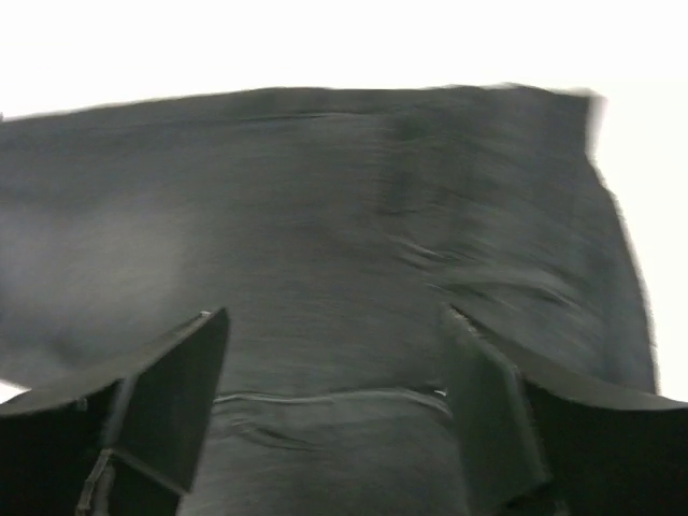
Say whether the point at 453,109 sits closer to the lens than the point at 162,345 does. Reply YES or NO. NO
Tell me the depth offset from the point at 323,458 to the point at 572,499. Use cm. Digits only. -16.5
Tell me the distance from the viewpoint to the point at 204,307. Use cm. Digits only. 26.5
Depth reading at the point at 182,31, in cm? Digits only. 31.1
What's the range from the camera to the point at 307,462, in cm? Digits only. 23.4
